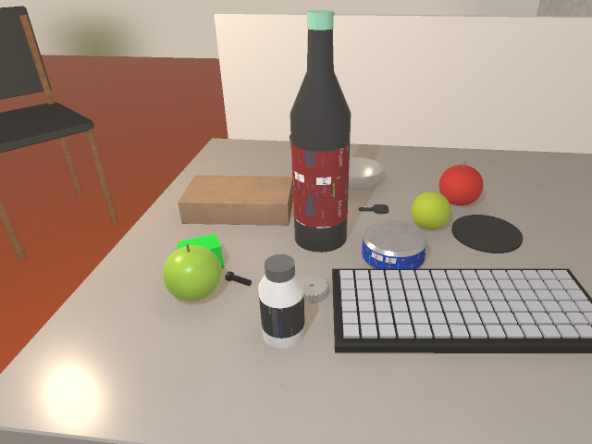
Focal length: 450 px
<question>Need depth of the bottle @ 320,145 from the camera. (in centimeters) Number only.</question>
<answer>53.8</answer>
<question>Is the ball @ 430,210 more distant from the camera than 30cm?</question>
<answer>Yep</answer>
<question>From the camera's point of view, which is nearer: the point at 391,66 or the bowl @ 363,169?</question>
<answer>bowl @ 363,169</answer>
